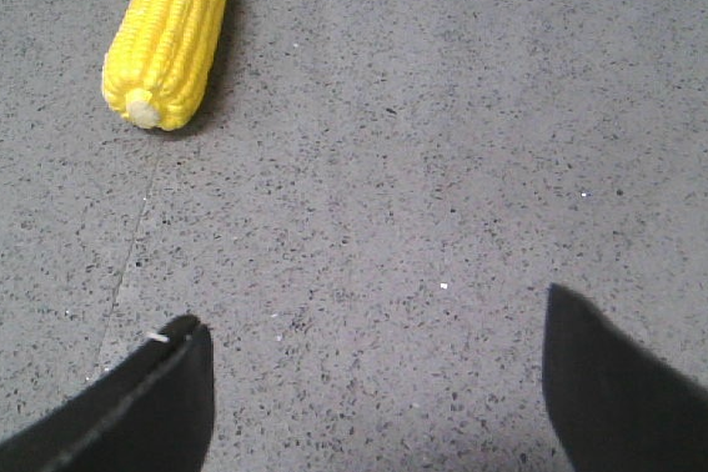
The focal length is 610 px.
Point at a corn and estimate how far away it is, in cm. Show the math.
Position in the image: (157, 60)
Edges: (128, 8), (218, 32)
Apparent size = √((218 − 128)² + (32 − 8)²) = 93 px
True size ≈ 4.9 cm
Depth = focal length × true size / apparent size = 610 × 4.9 / 93 = 32.1 cm
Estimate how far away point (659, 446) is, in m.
0.08
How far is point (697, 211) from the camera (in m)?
0.29
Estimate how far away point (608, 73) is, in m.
0.35
